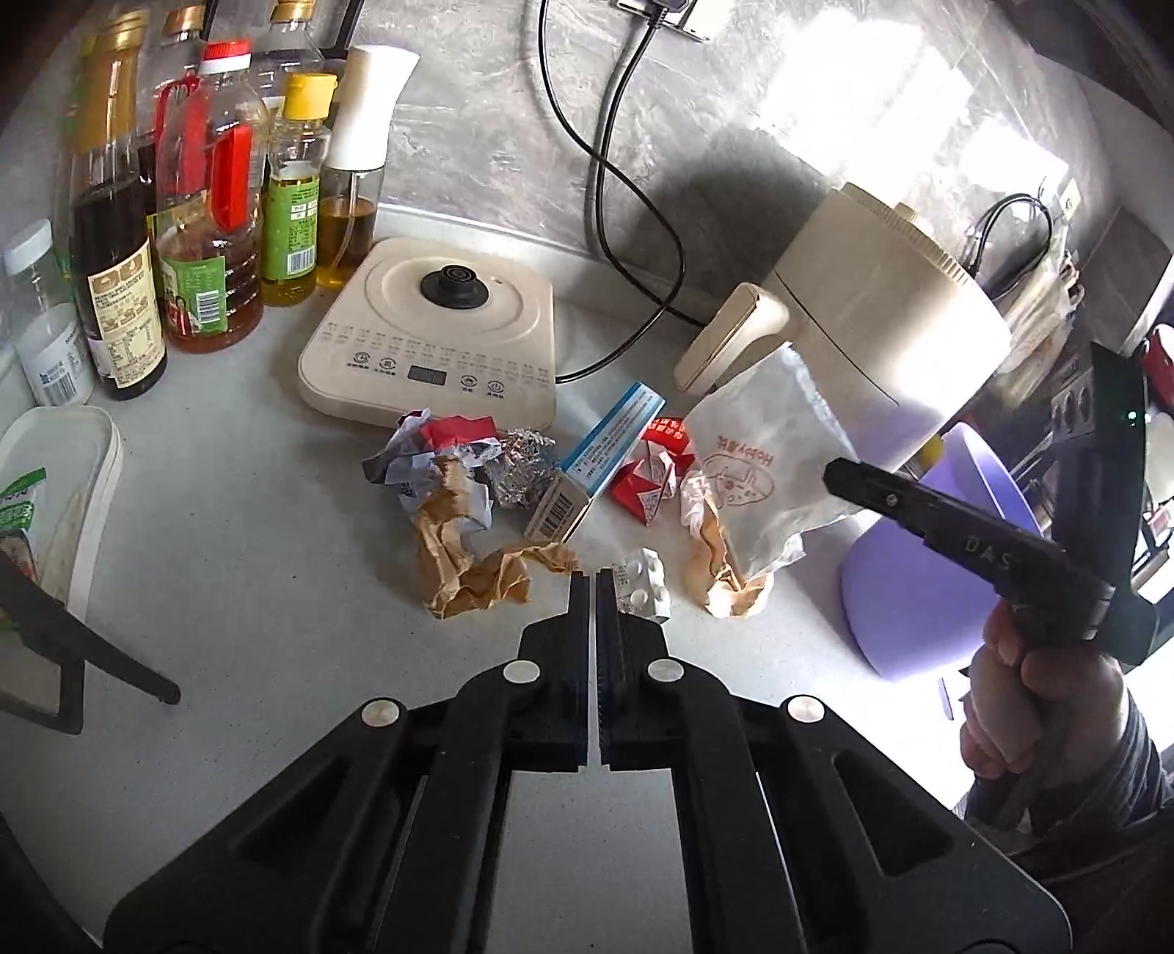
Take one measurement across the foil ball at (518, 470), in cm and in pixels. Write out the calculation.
Real span ~ 4.5 cm
Edge pixels: (499, 506), (539, 432)
Span in the image = sqrt((539 - 499)**2 + (506 - 432)**2) = 84 px
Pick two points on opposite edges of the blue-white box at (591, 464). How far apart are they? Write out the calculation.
Real span ~ 2.3 cm
Edge pixels: (573, 451), (611, 478)
Span in the image = sqrt((611 - 573)**2 + (478 - 451)**2) = 47 px
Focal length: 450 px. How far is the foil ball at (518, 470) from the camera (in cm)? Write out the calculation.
Depth = focal length * real span / span in the image = 450 * 4.5 / 84 = 24.1 cm
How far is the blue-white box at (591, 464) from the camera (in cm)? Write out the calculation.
Depth = focal length * real span / span in the image = 450 * 2.3 / 47 = 22.0 cm
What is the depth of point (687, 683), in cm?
7.0
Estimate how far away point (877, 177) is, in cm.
34.8
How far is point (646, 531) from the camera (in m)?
0.295
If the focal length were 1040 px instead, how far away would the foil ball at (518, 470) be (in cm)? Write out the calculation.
Depth = focal length * real span / span in the image = 1040 * 4.5 / 84 = 55.7 cm
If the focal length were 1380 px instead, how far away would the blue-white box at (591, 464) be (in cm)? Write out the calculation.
Depth = focal length * real span / span in the image = 1380 * 2.3 / 47 = 67.5 cm
